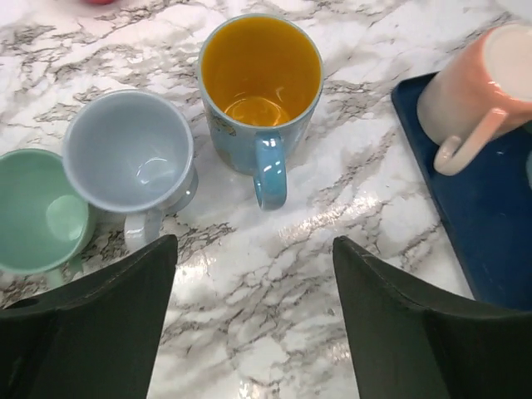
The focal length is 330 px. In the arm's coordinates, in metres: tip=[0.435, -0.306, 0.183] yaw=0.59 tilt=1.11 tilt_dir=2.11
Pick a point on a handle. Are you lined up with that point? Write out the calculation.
Handle: pixel (455, 155)
Going straight down, the gripper lands at: (245, 262)
Gap right in the image: about 0.186 m
Gap up in the image: about 0.092 m
Image right, in the arm's axes = (cos(yaw), sin(yaw)) = (cos(0.59), sin(0.59)) = (0.831, 0.556)
Image up, in the arm's axes = (-sin(yaw), cos(yaw)) = (-0.556, 0.831)
Move = gap right * image right + gap up * image up = 0.186 * (0.831, 0.556) + 0.092 * (-0.556, 0.831) = (0.103, 0.180) m
Target = tip + move = (0.435, -0.306) + (0.103, 0.180) = (0.538, -0.126) m
Length of the move = sqrt(0.103^2 + 0.180^2) = 0.207 m
Lined up (within 0.02 m)? 0.207 >= 0.02, so no
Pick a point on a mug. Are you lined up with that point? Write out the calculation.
Mug: pixel (477, 100)
Going straight down, the gripper lands at: (245, 262)
Gap right in the image: about 0.190 m
Gap up in the image: about 0.129 m
Image right, in the arm's axes = (cos(yaw), sin(yaw)) = (cos(0.59), sin(0.59)) = (0.831, 0.556)
Image up, in the arm's axes = (-sin(yaw), cos(yaw)) = (-0.556, 0.831)
Move = gap right * image right + gap up * image up = 0.190 * (0.831, 0.556) + 0.129 * (-0.556, 0.831) = (0.086, 0.213) m
Target = tip + move = (0.435, -0.306) + (0.086, 0.213) = (0.521, -0.093) m
Length of the move = sqrt(0.086^2 + 0.213^2) = 0.230 m
Lined up (within 0.02 m)? 0.230 >= 0.02, so no
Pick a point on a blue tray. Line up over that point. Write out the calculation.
Blue tray: pixel (483, 203)
Going straight down, the gripper lands at: (245, 262)
Gap right in the image: about 0.243 m
Gap up in the image: about 0.060 m
Image right, in the arm's axes = (cos(yaw), sin(yaw)) = (cos(0.59), sin(0.59)) = (0.831, 0.556)
Image up, in the arm's axes = (-sin(yaw), cos(yaw)) = (-0.556, 0.831)
Move = gap right * image right + gap up * image up = 0.243 * (0.831, 0.556) + 0.060 * (-0.556, 0.831) = (0.169, 0.185) m
Target = tip + move = (0.435, -0.306) + (0.169, 0.185) = (0.604, -0.121) m
Length of the move = sqrt(0.169^2 + 0.185^2) = 0.251 m
Lined up before moving (within 0.02 m)? 0.251 >= 0.02, so no
